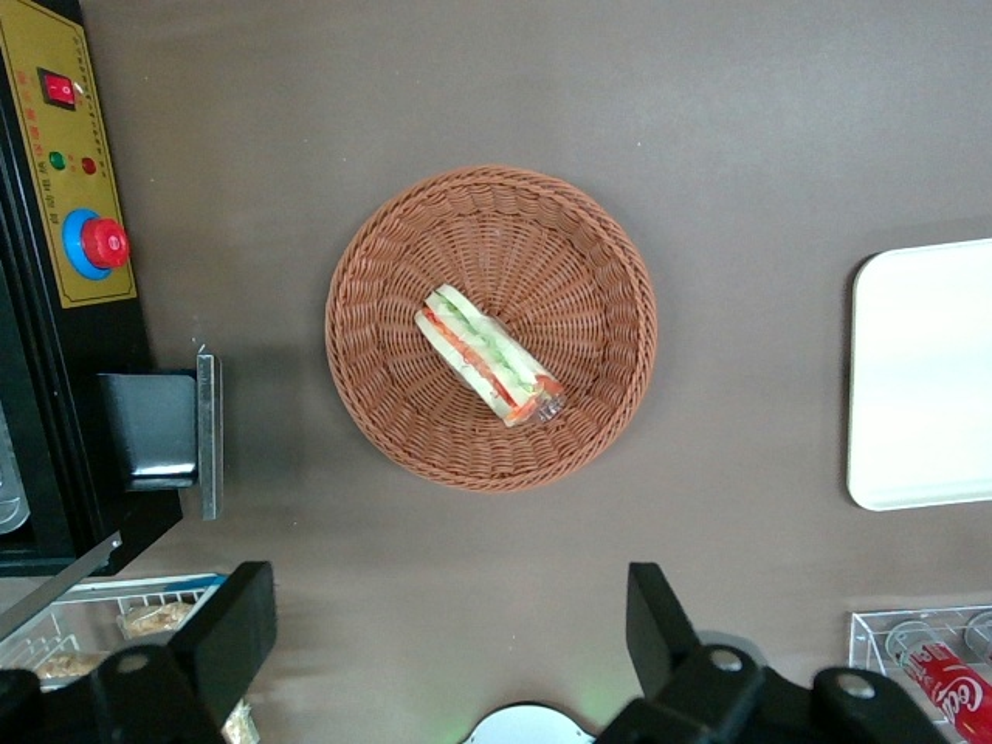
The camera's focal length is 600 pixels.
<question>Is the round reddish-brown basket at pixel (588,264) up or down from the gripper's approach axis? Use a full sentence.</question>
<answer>In the gripper frame, the vertical direction toward the round reddish-brown basket at pixel (588,264) is up.</answer>
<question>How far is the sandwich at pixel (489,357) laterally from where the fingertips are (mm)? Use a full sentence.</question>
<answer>The lateral move that lines the hand up with the sandwich at pixel (489,357) is 5 mm to the right.</answer>
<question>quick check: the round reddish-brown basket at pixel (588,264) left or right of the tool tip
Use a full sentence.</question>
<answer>The side of the gripper that the round reddish-brown basket at pixel (588,264) is on is the right.</answer>
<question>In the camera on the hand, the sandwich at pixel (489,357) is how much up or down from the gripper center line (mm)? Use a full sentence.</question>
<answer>Measured in the wrist cam image, the sandwich at pixel (489,357)'s vertical distance from the end effector's aim line is 15 mm up.</answer>
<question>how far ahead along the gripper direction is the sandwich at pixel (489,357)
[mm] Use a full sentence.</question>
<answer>Measured along the approach axis, the fingertips are short of the sandwich at pixel (489,357) by 341 mm.</answer>
